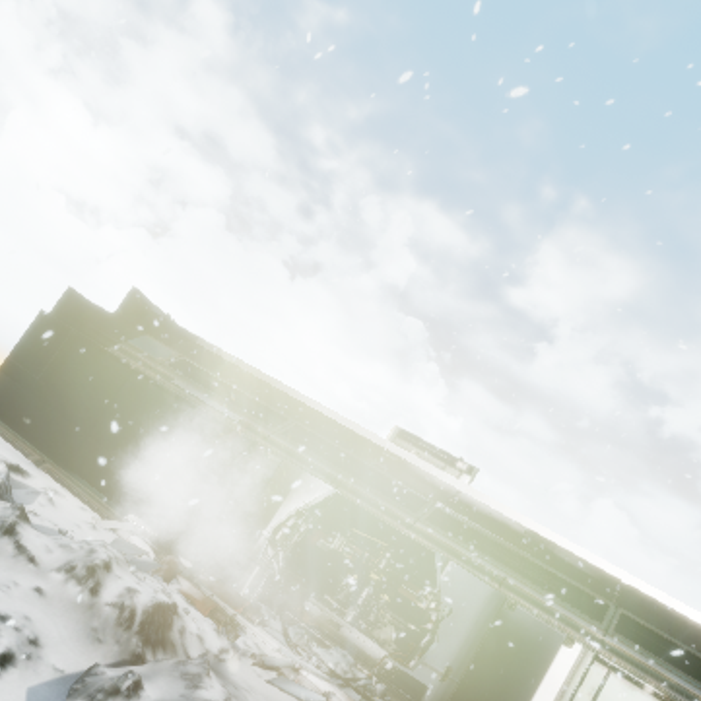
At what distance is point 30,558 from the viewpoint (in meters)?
7.67

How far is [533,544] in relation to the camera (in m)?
12.6

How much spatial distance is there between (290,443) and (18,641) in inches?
280

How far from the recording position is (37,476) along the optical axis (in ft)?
38.9

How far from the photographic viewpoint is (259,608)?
10.5 meters

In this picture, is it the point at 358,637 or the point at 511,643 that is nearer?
the point at 511,643

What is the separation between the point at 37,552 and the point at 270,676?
3998mm

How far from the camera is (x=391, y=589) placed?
1703 cm

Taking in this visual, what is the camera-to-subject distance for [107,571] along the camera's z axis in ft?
26.3

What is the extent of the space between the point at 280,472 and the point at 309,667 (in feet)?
11.9

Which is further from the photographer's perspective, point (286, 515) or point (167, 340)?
point (167, 340)

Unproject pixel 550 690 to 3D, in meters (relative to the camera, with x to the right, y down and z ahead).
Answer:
(3.12, 5.37, 9.44)

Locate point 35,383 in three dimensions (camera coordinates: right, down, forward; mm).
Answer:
(-7645, 860, 14604)

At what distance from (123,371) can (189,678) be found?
27.8ft

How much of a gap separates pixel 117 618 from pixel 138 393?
688 centimetres

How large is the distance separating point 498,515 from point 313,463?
166 inches

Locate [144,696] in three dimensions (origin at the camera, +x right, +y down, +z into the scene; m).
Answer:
(-2.28, 3.84, 6.38)

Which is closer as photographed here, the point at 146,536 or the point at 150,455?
the point at 146,536

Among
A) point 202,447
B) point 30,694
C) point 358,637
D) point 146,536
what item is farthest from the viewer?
point 358,637

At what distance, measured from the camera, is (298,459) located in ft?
41.0

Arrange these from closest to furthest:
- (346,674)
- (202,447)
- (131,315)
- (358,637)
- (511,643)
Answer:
(511,643), (346,674), (202,447), (358,637), (131,315)

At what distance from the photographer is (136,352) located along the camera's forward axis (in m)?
15.0

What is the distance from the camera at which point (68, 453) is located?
44.3ft
